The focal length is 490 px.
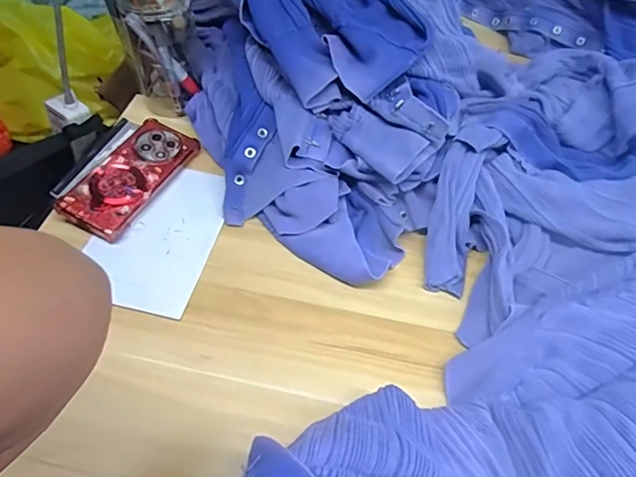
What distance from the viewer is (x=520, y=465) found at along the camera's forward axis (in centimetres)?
38.0

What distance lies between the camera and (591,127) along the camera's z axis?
589 mm

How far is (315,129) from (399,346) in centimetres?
25.3

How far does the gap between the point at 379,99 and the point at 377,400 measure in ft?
1.040

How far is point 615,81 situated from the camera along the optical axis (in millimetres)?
607

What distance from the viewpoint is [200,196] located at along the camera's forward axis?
0.561m

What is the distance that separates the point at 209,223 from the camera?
0.544 meters

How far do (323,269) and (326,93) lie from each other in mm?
198

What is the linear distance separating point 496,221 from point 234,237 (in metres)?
0.279

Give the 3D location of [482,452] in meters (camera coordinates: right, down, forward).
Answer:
(0.124, 0.160, 0.381)

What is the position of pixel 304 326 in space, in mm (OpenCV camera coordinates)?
(-13, 85, 486)

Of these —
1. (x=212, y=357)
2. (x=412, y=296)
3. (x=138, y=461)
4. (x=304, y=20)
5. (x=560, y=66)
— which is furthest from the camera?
(x=560, y=66)

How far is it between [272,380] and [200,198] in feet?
0.735

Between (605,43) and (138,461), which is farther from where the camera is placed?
(605,43)

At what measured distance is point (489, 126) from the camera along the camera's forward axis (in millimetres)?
550

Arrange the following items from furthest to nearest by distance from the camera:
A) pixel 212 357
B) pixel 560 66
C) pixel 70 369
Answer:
pixel 560 66 > pixel 212 357 > pixel 70 369

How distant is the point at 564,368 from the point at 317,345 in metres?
0.219

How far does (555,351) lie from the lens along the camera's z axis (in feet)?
1.451

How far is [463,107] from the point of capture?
594 millimetres

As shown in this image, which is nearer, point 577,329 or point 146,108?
point 577,329

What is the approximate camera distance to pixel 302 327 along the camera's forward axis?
486 millimetres

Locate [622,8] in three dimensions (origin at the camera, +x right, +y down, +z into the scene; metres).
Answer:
(0.434, -0.327, 0.682)

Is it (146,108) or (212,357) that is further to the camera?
(146,108)
